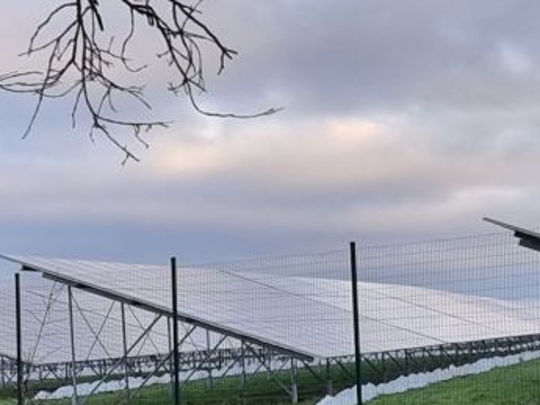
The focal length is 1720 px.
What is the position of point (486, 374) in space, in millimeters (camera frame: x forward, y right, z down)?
(21842, 2779, 2208)

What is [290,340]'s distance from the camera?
23.1m

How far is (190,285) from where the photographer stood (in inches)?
771

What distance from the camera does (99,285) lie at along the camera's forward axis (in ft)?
74.5

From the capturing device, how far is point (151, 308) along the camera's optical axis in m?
22.2

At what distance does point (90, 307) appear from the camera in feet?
80.8

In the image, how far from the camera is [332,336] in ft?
75.4

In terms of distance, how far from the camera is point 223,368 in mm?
26001

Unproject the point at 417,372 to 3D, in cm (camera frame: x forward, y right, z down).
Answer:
(2613, 226, 261)

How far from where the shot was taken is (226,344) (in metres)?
25.3

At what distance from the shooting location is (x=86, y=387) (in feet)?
78.8
